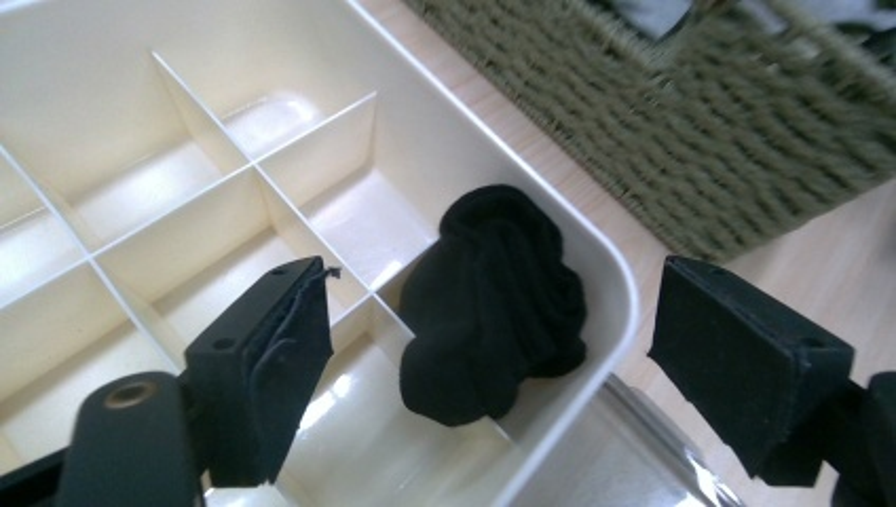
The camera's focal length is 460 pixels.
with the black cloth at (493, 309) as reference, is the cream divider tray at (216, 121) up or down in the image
Up.
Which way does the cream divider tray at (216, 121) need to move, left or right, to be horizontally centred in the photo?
Right.
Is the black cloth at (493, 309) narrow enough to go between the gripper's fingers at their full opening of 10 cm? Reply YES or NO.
YES.
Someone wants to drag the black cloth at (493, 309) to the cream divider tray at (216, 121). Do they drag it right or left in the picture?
Left.
